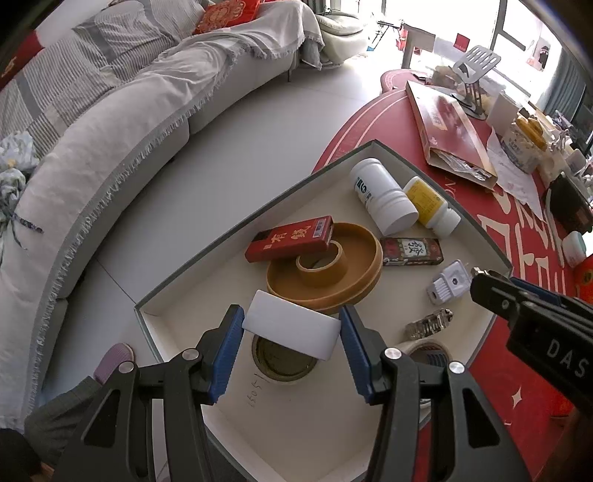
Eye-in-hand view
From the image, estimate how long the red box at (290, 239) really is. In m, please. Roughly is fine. 0.07 meters
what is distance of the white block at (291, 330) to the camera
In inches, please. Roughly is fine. 4 inches
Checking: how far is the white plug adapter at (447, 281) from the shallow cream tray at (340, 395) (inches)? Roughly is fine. 5 inches
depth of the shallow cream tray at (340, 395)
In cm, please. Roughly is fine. 14 centimeters
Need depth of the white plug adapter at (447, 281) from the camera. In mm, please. 160 millimeters
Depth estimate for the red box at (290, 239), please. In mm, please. 166 millimeters
